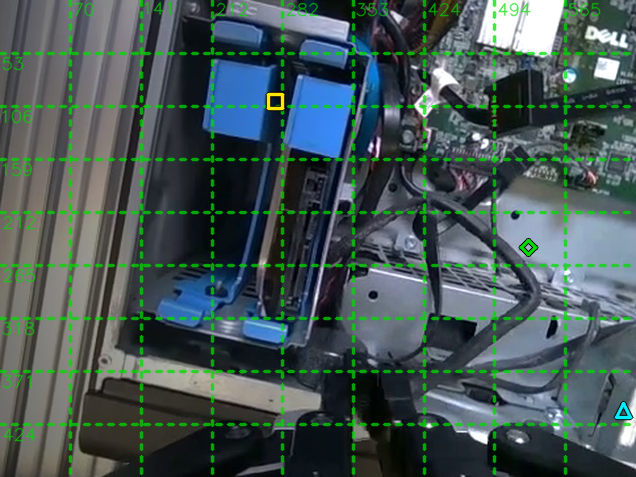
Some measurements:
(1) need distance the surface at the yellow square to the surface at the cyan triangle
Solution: The surface at the yellow square and the surface at the cyan triangle sit about 0.177 m from each other.
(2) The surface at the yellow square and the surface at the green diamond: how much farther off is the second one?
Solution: How much farther the surface at the green diamond is than the surface at the yellow square from the camera: 0.145 m.
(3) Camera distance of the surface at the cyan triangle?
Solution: The estimated depth of the surface at the cyan triangle from the camera is 0.197 m.
